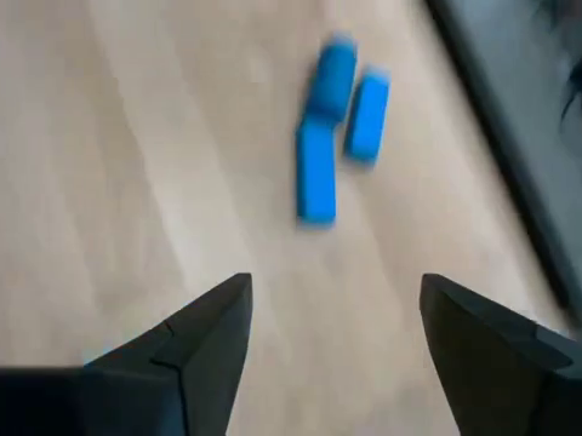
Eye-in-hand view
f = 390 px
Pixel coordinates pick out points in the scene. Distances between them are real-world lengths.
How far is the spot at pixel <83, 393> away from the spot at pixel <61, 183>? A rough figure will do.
approximately 225 millimeters
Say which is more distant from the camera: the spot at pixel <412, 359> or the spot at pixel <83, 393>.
the spot at pixel <412, 359>
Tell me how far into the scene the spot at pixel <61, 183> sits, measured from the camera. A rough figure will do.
approximately 228 millimeters
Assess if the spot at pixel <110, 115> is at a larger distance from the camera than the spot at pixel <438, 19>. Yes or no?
no
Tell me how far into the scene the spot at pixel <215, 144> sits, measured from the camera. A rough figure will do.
approximately 269 millimeters
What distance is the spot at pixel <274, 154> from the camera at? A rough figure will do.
approximately 284 millimeters
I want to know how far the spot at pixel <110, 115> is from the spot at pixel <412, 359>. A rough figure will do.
approximately 264 millimeters
